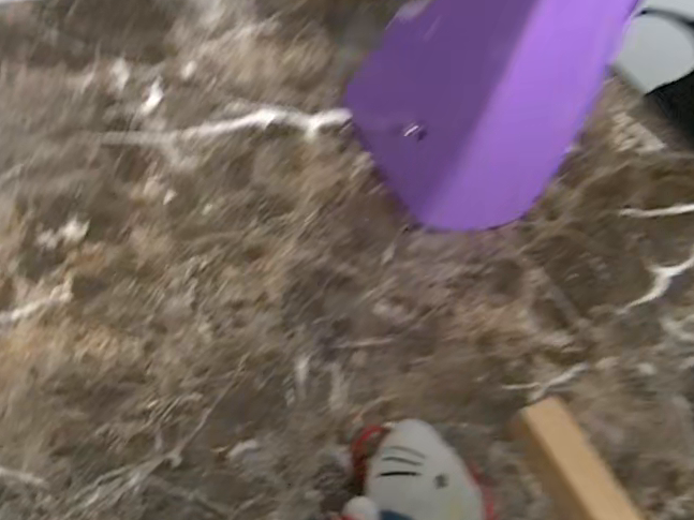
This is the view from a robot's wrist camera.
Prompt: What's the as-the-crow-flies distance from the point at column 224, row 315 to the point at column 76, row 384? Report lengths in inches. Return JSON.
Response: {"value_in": 3.2}

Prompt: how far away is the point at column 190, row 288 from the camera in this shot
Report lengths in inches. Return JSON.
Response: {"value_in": 13.7}

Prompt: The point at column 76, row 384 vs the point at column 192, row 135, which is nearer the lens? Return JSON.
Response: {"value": "point at column 76, row 384"}

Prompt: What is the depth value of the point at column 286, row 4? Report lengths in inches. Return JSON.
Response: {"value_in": 21.0}

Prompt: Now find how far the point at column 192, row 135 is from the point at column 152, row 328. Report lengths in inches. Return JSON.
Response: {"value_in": 5.2}

